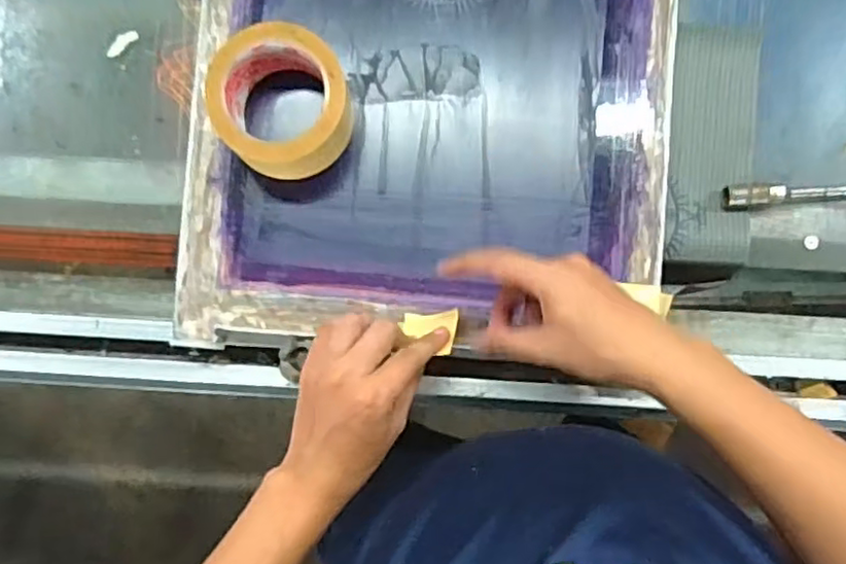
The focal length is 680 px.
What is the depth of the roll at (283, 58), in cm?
53.3
